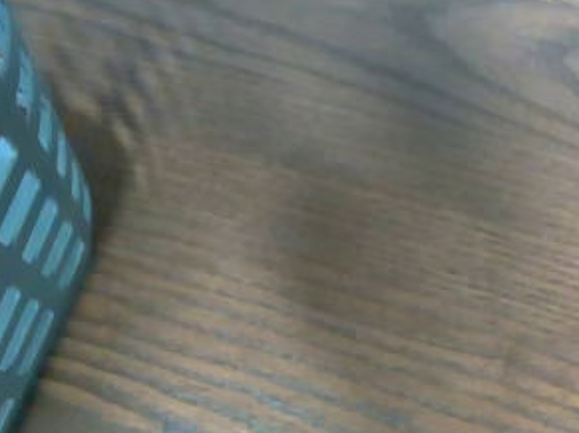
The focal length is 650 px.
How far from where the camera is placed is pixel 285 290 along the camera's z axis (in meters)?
0.323

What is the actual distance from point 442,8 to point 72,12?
0.210 meters

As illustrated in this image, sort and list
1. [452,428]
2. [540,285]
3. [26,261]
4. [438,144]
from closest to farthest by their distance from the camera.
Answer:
[26,261] < [452,428] < [540,285] < [438,144]

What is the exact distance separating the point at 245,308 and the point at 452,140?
144mm

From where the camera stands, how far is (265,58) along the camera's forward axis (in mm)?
369

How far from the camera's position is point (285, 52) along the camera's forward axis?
0.370m

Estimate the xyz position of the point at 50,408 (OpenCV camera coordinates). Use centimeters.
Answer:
(-10.9, 8.9, 30.6)

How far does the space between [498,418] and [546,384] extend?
30 mm

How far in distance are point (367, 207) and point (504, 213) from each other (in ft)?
0.242

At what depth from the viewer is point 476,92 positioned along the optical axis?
0.360 m

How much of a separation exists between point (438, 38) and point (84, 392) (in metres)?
0.267

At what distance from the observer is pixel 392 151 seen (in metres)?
0.348

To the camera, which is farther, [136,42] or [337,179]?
[136,42]

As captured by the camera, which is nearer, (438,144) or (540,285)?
(540,285)

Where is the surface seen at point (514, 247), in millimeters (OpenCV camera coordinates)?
(119, 16, 329)

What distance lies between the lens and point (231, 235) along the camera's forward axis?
0.333m

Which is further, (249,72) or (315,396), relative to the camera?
(249,72)

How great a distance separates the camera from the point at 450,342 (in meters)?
0.312

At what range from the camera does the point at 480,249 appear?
1.078 ft

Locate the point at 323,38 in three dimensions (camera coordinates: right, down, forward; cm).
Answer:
(2.1, -10.1, 37.3)

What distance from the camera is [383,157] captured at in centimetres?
34.7

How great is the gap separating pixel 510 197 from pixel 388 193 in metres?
0.066

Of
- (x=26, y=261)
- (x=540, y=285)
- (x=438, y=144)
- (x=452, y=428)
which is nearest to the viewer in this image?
(x=26, y=261)
